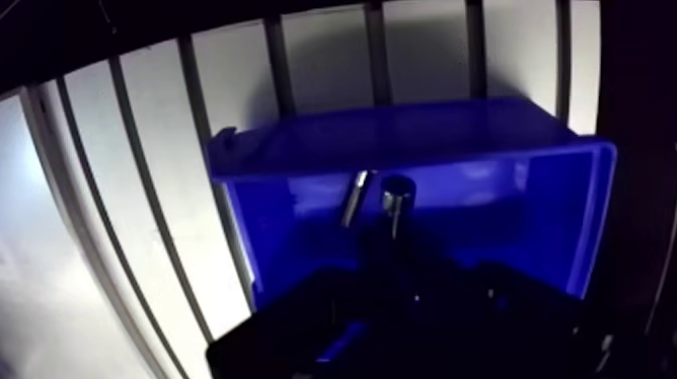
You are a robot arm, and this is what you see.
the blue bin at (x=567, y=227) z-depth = 153 mm
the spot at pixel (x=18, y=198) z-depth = 232 mm
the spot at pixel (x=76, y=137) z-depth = 219 mm
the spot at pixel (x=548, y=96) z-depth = 184 mm
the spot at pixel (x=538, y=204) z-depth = 186 mm
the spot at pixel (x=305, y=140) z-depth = 160 mm
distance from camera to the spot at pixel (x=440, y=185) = 210 mm
